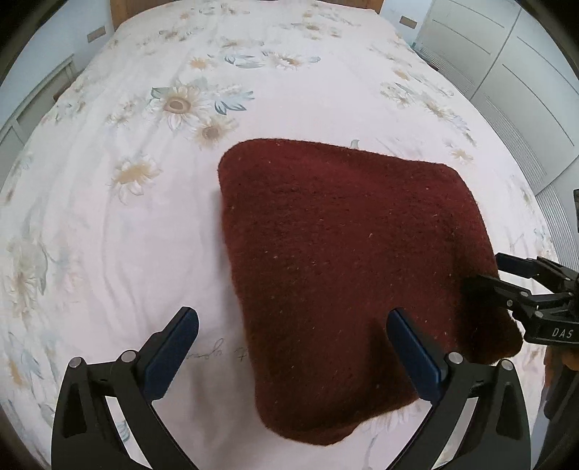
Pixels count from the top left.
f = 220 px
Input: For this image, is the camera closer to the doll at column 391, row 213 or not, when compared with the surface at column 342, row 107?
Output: Doll not visible
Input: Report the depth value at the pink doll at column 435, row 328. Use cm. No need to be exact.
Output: Can't see any pink doll
